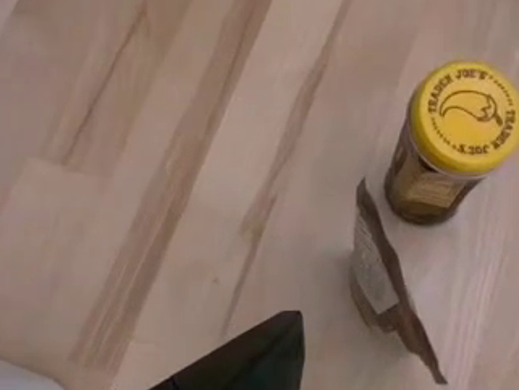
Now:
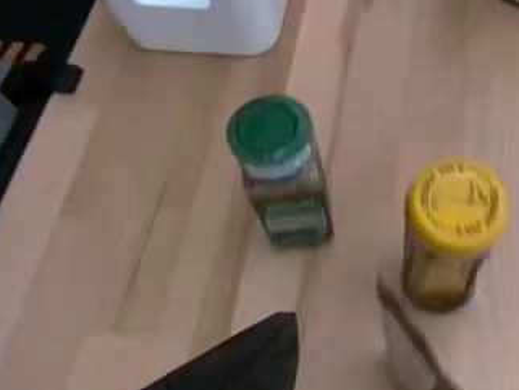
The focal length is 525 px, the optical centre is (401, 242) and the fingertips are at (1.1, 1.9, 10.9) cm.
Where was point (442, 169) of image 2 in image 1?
[461, 72]
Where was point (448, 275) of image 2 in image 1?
[437, 189]
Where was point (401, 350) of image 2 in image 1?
[368, 259]
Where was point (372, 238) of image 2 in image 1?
[363, 125]
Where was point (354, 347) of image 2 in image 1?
[320, 238]
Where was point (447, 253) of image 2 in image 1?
[442, 167]
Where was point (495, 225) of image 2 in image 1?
[502, 149]
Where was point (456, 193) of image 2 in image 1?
[470, 104]
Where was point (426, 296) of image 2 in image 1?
[406, 205]
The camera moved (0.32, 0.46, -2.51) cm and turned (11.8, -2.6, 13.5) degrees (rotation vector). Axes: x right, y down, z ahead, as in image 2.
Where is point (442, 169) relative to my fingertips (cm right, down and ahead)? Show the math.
Same point in image 1: (461, 72)
Lens distortion: small
Corrected for the turn = (461, 72) rotated by (-11.8, 2.6, -13.5) degrees = (454, 173)
Disparity in x = 454 - 442 = 12 px
Pixels from centre = 454 - 401 = 53 px
Depth = (focal length * move right - pixels from centre * move ahead) / disparity = (525 * 0.32 - 53 * (-2.51)) / 12 = (168 - (-133.03)) / 12 = 301.03 / 12 = 25.1 cm
Right of the camera = (x - centre x) * depth / focal length = (442 - 401) * 25.1 / 525 = 2.0 cm
Down from the camera = (y - centre y) * depth / focal length = (169 - 242) * 25.1 / 525 = -3.5 cm
Offset = (right, down, depth) - fingertips = (2.0, -3.5, 25.1) - (1.1, 1.9, 10.9) = (0.9, -5.4, 14.2) cm
Would the fingertips close on that exact spot? no
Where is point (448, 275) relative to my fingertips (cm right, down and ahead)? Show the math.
Same point in image 1: (437, 189)
Lens distortion: small, but the point shifts too little to triangulate reliably
Depth by eye ≈ 28.1 cm
Right of the camera = (x - centre x) * depth / focal length = (448 - 401) * 28.1 / 525 = 2.5 cm
Down from the camera = (y - centre y) * depth / focal length = (275 - 242) * 28.1 / 525 = 1.8 cm
Offset = (right, down, depth) - fingertips = (2.5, 1.8, 28.1) - (1.1, 1.9, 10.9) = (1.4, -0.1, 17.2) cm
Would the fingertips close on that exact spot? no
